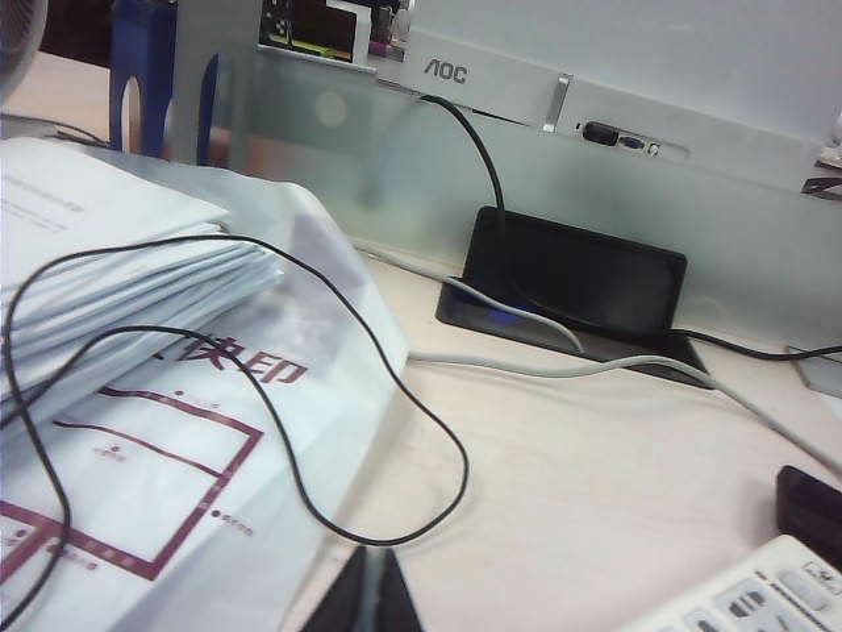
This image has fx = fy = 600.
relative position of the power strip at [782, 589] wrt fingertips in gripper coords
(Unit: inches) Round it.
7 inches right, 7 inches down, 5 inches forward
